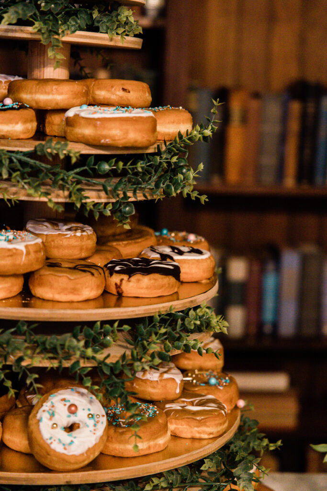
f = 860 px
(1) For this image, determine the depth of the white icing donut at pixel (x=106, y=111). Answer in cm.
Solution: 90.2 centimetres.
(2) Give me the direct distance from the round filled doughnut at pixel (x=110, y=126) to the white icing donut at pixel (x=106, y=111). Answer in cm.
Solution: My estimate is 2.2 centimetres.
